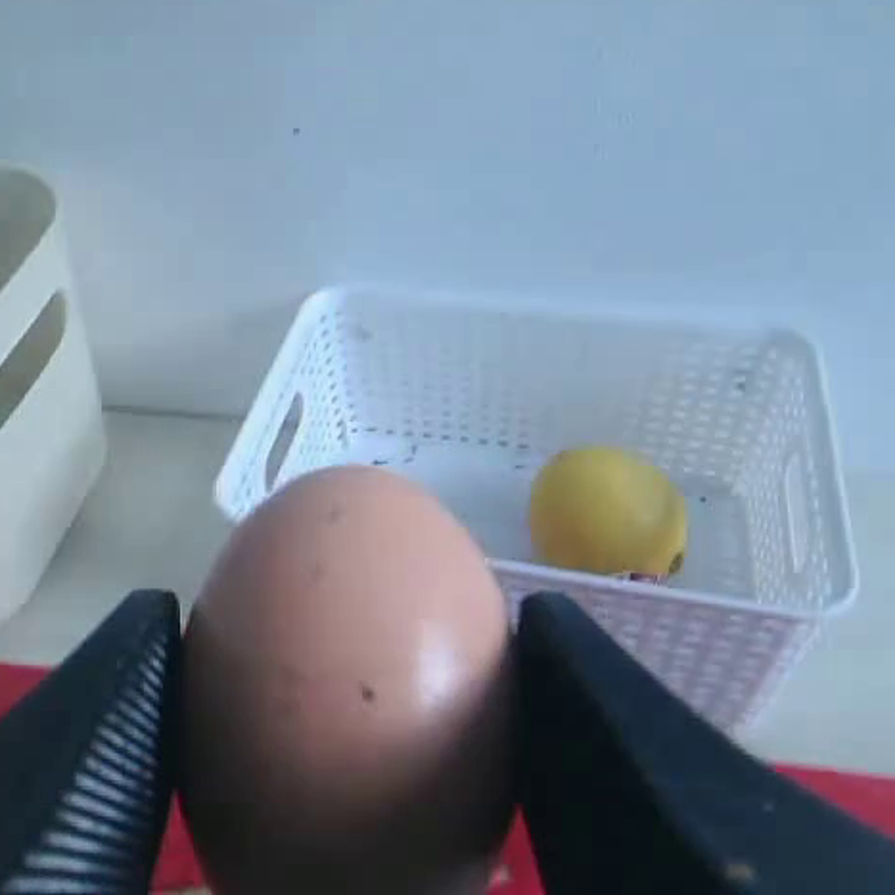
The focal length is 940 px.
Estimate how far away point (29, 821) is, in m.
0.07
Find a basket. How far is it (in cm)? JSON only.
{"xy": [447, 391], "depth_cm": 45.3}
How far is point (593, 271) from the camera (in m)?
0.40
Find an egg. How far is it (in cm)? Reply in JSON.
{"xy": [349, 692], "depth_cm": 9.3}
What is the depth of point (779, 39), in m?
0.33
